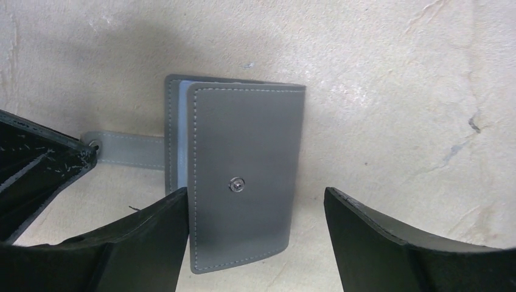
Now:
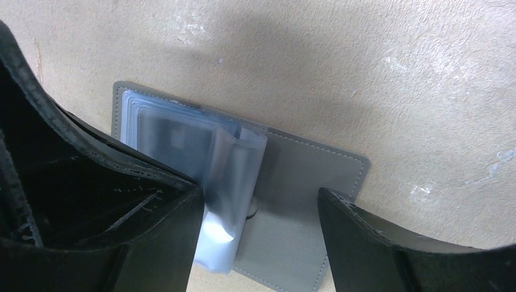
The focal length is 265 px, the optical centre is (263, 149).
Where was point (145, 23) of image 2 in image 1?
[171, 20]
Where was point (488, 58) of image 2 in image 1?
[448, 81]
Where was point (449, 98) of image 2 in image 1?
[425, 108]
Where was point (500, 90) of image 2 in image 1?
[453, 103]
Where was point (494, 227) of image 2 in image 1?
[445, 200]
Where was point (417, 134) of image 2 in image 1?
[403, 133]
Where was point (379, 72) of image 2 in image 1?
[380, 86]
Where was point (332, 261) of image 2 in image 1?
on the gripper
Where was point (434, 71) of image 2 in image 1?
[416, 87]
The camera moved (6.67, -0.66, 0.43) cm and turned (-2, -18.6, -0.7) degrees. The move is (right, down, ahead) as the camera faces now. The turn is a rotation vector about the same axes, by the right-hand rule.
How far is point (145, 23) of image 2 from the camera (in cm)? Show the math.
In image 1: (171, 20)
Lens distortion: small
Without the rotation = (171, 20) rotated by (2, 18.6, 0.7) degrees = (261, 15)
Shift in x = 261 - 145 = 116 px
Pixels from centre = 261 - 263 = -2 px
Depth = (focal length · move right - pixels from centre · move ahead) / shift = (265 · 6.67 - (-2) · 0.43) / 116 = (1767.55 - (-0.86)) / 116 = 1768.41 / 116 = 15.2 cm
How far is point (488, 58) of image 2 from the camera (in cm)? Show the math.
In image 1: (448, 81)
Lens distortion: small
Without the rotation = (448, 81) rotated by (2, 18.6, 0.7) degrees = (627, 47)
Shift in x = 627 - 488 = 139 px
Pixels from centre = 627 - 263 = 364 px
Depth = (focal length · move right - pixels from centre · move ahead) / shift = (265 · 6.67 - 364 · 0.43) / 139 = (1767.55 - 156.52) / 139 = 1611.03 / 139 = 11.6 cm
